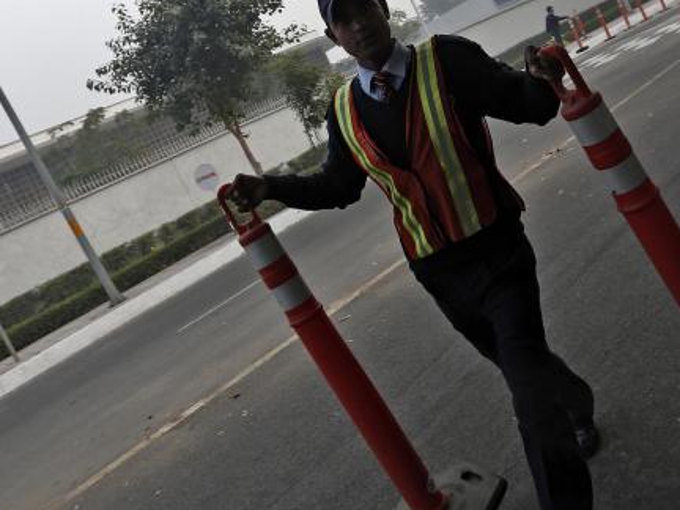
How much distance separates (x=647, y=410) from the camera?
326cm

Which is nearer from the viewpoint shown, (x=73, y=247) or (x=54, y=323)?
(x=54, y=323)

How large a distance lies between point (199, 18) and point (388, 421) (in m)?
19.4

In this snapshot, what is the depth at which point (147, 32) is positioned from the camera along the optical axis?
2079 centimetres

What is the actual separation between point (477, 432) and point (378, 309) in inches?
119

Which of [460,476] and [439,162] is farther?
[460,476]

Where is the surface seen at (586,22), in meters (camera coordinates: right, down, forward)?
(12.19, -11.50, 37.61)

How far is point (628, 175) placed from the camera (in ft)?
7.58

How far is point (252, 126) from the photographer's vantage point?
3192 cm

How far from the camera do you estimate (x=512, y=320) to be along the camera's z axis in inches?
96.1

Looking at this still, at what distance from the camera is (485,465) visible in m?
3.48

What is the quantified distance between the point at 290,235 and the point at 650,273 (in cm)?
1038

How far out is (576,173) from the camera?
8.41 m

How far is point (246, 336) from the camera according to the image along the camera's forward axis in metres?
8.47

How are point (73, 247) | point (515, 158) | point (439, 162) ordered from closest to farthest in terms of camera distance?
point (439, 162), point (515, 158), point (73, 247)

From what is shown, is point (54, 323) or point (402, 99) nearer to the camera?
point (402, 99)

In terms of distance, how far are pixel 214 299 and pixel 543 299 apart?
26.5 ft

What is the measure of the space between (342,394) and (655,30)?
66.1 feet

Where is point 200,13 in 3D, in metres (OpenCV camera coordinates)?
(-3.66, -6.41, 20.57)

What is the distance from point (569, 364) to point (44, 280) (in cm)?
2504

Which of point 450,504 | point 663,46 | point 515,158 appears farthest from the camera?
point 663,46

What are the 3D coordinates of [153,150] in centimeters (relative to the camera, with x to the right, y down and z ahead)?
(-700, -401, 2989)

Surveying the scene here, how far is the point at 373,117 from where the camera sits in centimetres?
256
